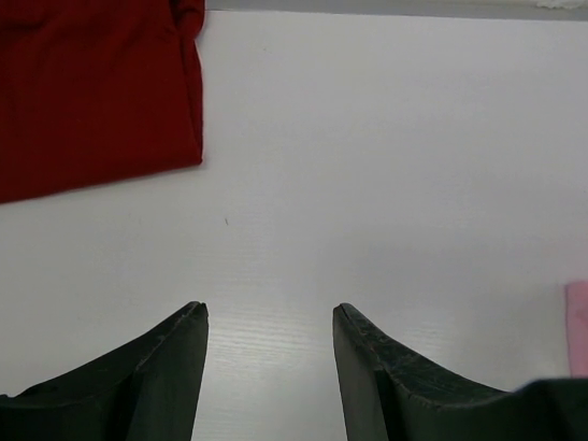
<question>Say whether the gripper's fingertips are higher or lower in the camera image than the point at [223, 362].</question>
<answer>higher</answer>
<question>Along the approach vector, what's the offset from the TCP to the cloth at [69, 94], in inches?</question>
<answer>11.7 in</answer>
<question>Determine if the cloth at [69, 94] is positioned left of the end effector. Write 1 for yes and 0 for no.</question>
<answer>1</answer>
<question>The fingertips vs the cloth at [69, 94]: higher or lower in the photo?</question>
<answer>lower</answer>
